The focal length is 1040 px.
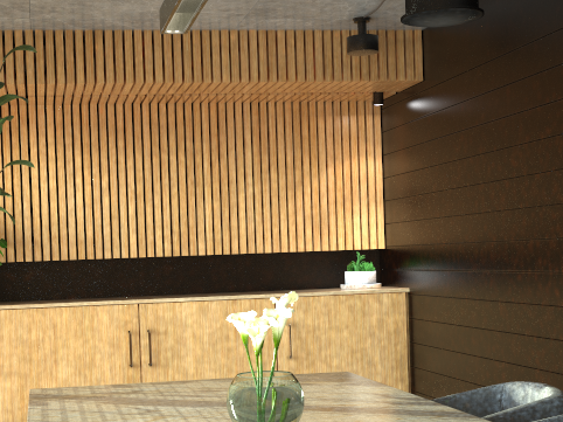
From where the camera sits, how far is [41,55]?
8.33 meters

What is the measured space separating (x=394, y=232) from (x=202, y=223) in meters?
1.81

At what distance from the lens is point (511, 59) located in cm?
746

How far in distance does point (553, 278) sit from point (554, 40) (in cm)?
153

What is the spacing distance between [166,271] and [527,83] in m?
4.04

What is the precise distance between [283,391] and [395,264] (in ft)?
20.3

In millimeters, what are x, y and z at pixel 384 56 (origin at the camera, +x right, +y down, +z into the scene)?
(871, -1304, 8997)

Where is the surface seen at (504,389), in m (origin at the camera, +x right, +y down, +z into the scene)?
(1.13, 0.91, 5.31)

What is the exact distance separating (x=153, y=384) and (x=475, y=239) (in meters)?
3.35

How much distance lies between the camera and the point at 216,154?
9772 millimetres

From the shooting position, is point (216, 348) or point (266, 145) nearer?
point (216, 348)

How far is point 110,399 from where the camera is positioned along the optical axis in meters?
5.06

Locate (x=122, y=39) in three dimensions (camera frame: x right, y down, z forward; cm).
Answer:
(-130, -140, 848)

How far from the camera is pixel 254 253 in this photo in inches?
386

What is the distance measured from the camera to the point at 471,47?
8.11 m

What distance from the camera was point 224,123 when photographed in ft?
32.2

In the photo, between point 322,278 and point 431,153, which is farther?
point 322,278

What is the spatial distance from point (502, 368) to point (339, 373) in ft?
7.15

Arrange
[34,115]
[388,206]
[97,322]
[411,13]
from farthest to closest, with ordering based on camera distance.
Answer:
[388,206]
[34,115]
[97,322]
[411,13]

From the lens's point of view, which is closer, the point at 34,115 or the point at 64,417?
the point at 64,417

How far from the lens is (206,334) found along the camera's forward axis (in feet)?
29.7

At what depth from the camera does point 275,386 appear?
12.3 feet

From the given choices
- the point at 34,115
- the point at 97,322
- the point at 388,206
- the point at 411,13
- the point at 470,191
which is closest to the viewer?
the point at 411,13
